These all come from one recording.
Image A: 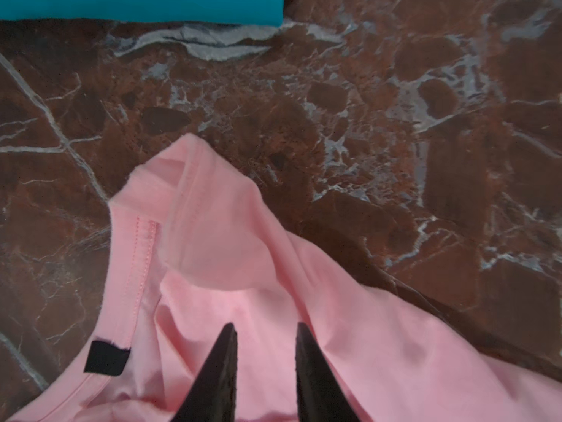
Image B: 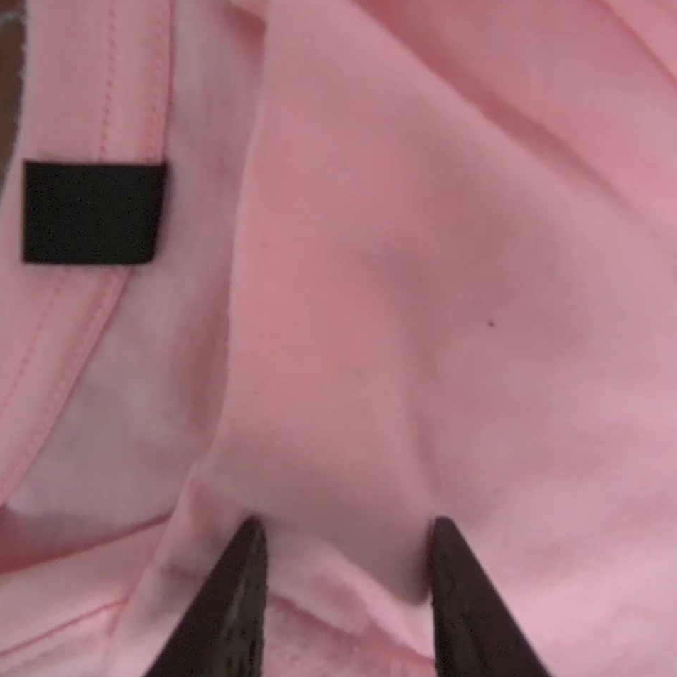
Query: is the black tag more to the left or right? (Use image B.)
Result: Left.
